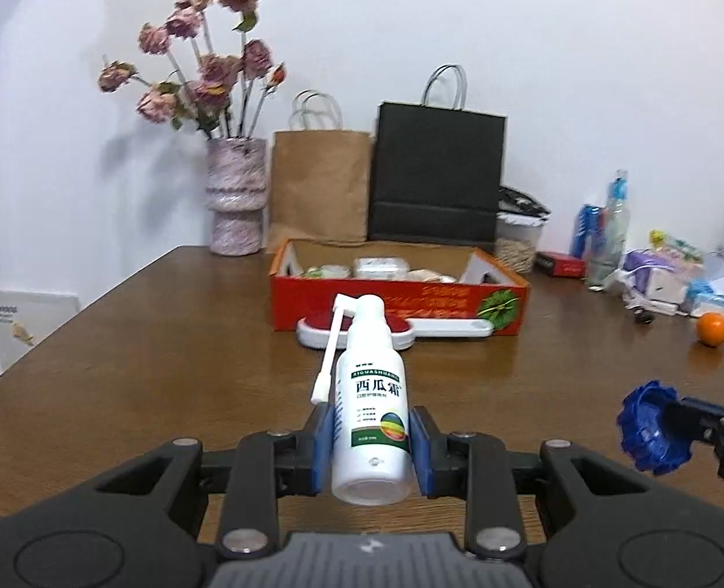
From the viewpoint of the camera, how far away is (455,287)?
0.525 m

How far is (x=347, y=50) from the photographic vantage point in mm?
829

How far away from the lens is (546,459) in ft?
0.290

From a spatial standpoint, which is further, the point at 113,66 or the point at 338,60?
the point at 338,60

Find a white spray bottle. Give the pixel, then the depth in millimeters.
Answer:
[373, 414], 136 millimeters

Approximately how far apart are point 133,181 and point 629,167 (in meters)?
1.220

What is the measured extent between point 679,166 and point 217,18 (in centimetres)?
121.2

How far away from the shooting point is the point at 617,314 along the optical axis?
679mm

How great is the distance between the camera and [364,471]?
12.0 cm

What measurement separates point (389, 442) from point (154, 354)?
39.8 cm

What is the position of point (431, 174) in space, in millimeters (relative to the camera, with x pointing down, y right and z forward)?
(-233, 135, 815)

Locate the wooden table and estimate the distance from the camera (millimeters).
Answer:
(144, 362), 422 millimeters

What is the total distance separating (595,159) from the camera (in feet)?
2.950

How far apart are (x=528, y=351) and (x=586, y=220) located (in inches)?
22.29

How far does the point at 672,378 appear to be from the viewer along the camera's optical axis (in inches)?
17.65

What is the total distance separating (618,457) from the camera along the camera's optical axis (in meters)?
0.311

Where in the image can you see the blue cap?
(647, 426)

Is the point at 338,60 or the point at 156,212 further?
the point at 156,212

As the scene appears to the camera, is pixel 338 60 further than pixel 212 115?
Yes

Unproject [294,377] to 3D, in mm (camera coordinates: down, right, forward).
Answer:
(84, -68, 424)
